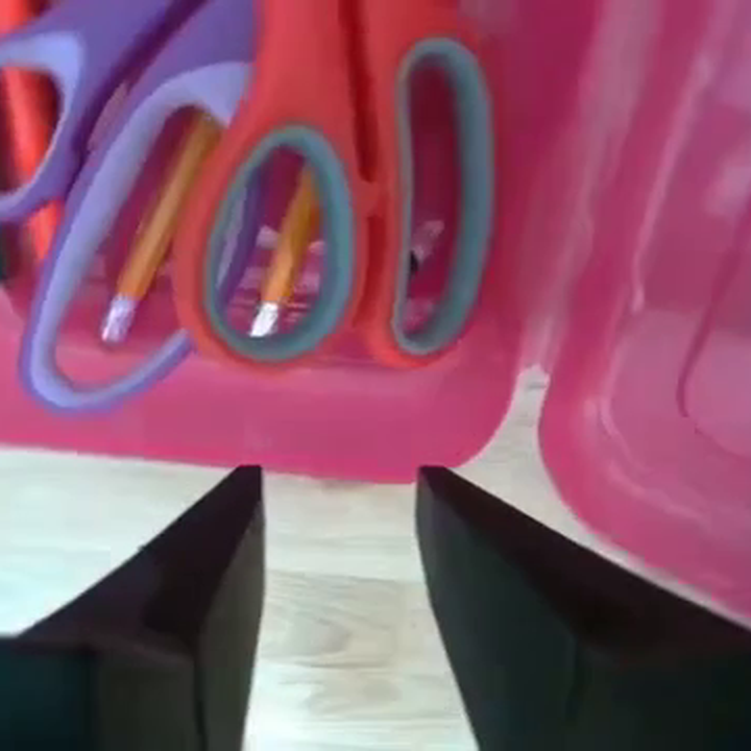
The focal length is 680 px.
**Question:** In the camera image, if the gripper moves a little to the left, is it moving away from or toward the orange pen @ (30,103)?
A: toward B: away from
**Answer:** A

**Question:** After a horizontal flip of this photo, the gripper would be on which side of the orange pen @ (30,103): right or left?
A: left B: right
**Answer:** A

